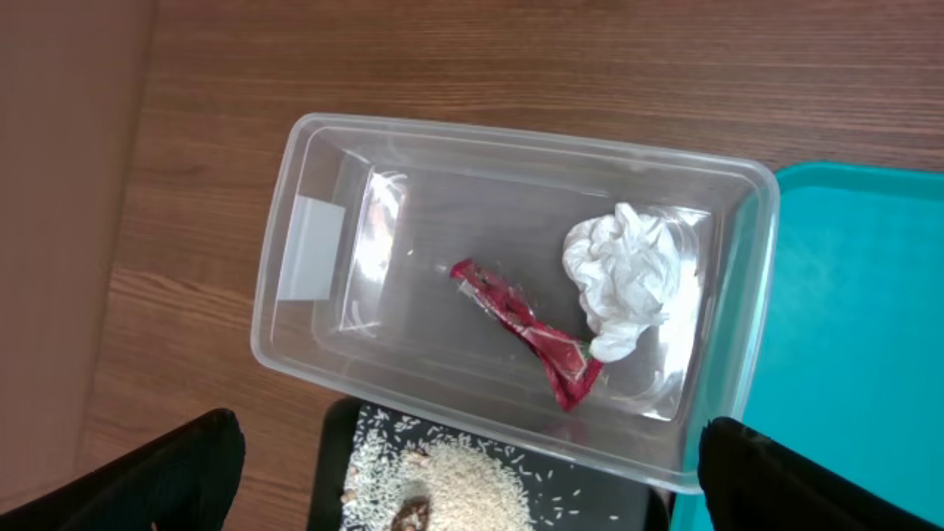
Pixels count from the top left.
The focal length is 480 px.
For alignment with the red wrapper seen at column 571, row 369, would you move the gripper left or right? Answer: right
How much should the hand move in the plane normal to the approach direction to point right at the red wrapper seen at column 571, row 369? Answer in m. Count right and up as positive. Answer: 0.072, -0.152
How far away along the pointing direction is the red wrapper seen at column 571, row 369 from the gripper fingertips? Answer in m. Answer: 0.215
